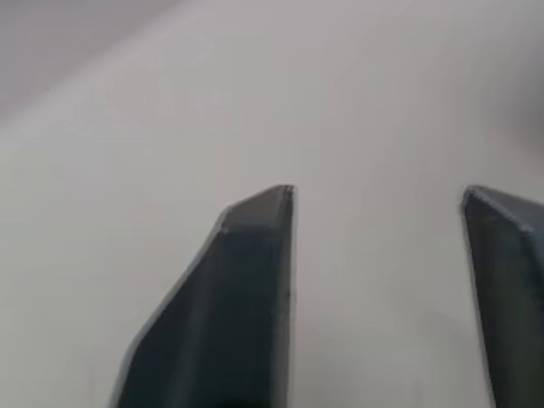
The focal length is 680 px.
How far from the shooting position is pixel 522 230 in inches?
3.07

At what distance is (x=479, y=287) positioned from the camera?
0.093 m

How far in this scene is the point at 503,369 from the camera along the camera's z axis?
80mm

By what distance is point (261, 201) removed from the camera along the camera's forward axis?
9.1 centimetres
